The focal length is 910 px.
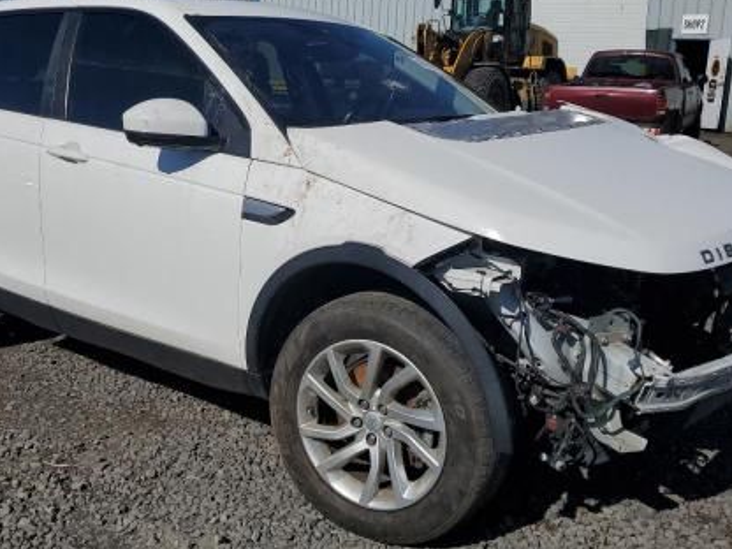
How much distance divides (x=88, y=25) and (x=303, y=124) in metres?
1.30

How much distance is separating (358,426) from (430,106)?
1.60 metres

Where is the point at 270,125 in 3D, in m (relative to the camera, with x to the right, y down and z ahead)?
(-0.34, -0.53, 3.22)

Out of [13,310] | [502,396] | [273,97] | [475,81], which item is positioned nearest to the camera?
[502,396]

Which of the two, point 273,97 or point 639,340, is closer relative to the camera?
point 639,340

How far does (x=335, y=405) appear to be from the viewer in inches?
121

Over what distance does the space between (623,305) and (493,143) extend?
0.78 metres

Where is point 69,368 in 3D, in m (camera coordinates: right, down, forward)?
(-1.50, 0.48, 4.55)

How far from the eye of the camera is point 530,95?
18.9m

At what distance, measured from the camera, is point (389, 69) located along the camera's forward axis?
4146 millimetres

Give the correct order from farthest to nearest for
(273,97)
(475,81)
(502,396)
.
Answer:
(475,81)
(273,97)
(502,396)

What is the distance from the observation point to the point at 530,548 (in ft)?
10.0

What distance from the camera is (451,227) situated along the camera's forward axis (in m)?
2.79

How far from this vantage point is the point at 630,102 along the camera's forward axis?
15868 millimetres

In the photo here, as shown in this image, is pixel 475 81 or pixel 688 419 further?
pixel 475 81

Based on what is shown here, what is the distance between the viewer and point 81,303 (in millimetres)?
3818

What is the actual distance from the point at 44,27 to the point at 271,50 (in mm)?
1202

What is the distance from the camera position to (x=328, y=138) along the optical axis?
3.14 meters

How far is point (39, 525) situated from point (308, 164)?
1.54 metres

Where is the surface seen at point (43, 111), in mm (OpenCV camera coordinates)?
(-1432, -722, 3970)

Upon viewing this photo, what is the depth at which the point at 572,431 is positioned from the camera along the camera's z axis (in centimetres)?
275

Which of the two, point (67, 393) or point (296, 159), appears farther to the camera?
point (67, 393)

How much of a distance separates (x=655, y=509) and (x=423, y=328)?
123cm
